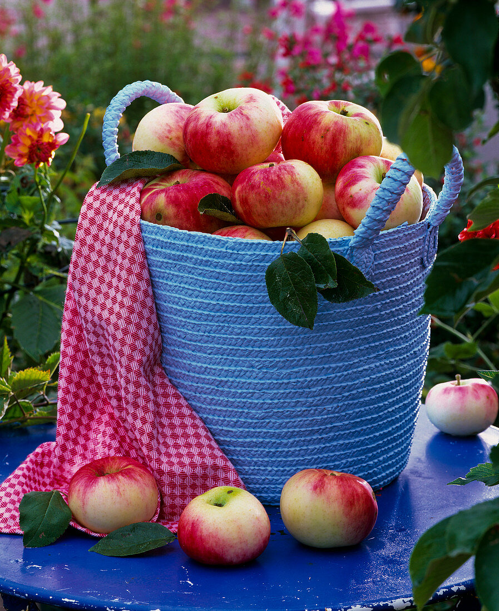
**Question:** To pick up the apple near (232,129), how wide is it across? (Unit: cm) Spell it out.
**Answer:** nine centimetres

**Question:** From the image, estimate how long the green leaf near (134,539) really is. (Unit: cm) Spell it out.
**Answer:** seven centimetres

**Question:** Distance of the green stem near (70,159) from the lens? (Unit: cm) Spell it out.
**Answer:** one hundred five centimetres

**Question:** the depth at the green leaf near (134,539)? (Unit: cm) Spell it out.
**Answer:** seventy-seven centimetres

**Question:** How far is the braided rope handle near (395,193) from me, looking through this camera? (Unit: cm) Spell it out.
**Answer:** seventy-seven centimetres

